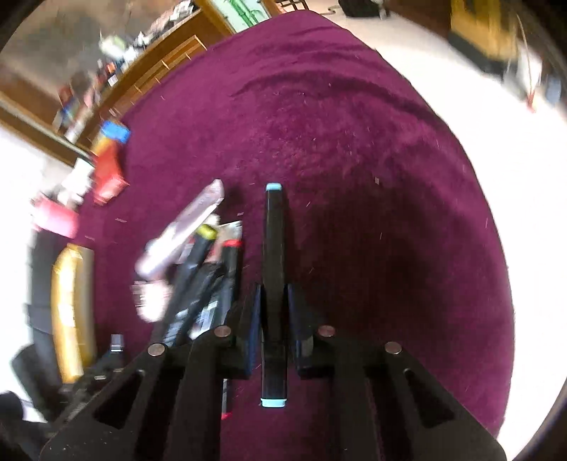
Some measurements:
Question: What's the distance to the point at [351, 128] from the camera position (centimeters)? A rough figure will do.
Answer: Estimated at 16cm.

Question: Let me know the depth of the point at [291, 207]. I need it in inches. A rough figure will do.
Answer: Its depth is about 7in.

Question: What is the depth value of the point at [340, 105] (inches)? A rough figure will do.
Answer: I'd estimate 7in.

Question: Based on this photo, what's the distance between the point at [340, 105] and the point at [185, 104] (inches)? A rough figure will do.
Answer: approx 11in

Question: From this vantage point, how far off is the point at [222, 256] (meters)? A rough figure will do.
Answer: Maybe 0.17m.

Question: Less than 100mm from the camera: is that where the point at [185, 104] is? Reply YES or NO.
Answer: NO

